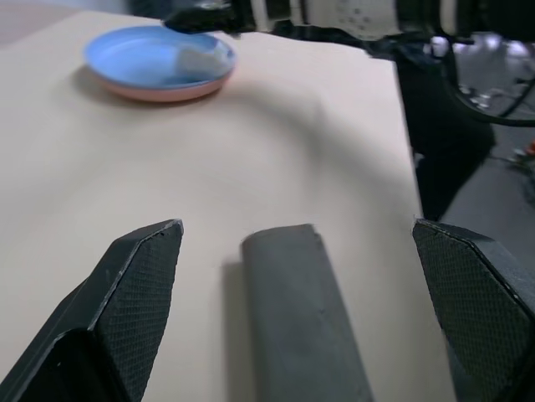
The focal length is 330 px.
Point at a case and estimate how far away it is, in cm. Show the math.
Position in the image: (297, 318)
Edge pixels: (249, 322), (346, 312)
Apparent size = √((346 − 249)² + (322 − 312)²) = 98 px
Physical size ≈ 5.8 cm
Distance from the camera = focal length × physical size ÷ apparent size = 330 × 5.8 ÷ 98 = 19.5 cm
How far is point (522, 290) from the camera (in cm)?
6.1
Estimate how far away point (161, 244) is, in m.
0.086
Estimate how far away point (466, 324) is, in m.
0.074
